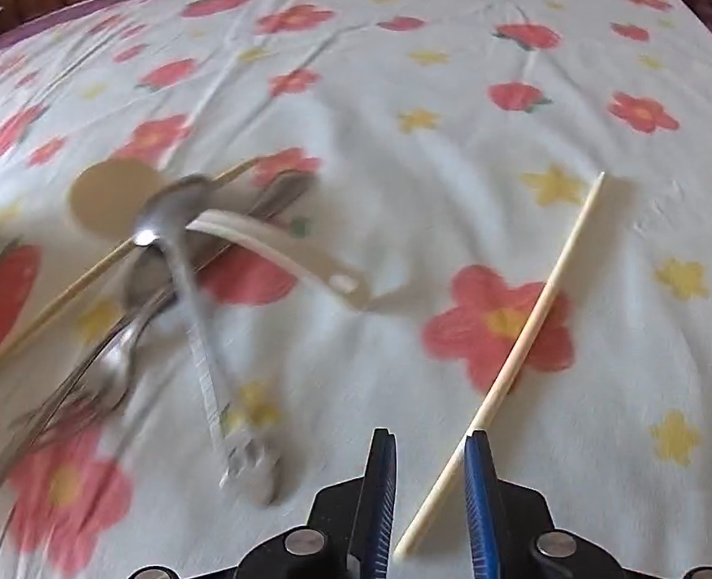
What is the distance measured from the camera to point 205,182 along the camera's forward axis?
225 millimetres

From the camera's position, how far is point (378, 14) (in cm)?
36.9

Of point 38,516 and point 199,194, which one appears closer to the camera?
point 38,516

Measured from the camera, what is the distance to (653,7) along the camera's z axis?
0.371 m

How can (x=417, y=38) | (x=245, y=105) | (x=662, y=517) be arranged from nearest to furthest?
(x=662, y=517) < (x=245, y=105) < (x=417, y=38)

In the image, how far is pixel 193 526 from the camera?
0.147 metres

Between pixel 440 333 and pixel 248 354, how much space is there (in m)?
0.072

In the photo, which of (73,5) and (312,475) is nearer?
(312,475)

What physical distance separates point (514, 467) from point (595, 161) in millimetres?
165

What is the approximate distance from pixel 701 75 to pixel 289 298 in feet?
1.109

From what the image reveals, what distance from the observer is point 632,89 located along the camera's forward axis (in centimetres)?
27.2

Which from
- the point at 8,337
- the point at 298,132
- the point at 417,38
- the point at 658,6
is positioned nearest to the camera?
the point at 8,337

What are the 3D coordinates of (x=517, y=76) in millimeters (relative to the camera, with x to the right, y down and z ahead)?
(98, -137, 286)

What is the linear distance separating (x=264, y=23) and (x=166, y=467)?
1.212ft

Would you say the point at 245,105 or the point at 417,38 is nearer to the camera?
the point at 245,105

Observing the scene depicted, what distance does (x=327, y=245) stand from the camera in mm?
213

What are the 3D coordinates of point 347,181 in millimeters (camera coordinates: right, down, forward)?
(-5, -52, 237)

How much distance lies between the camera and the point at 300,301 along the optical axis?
196 millimetres

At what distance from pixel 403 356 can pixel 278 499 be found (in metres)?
0.066

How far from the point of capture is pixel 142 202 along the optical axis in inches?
9.22

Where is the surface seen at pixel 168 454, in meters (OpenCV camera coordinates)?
(-0.069, 0.057, 0.164)

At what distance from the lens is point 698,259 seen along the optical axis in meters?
0.184

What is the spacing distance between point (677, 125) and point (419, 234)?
18.4cm
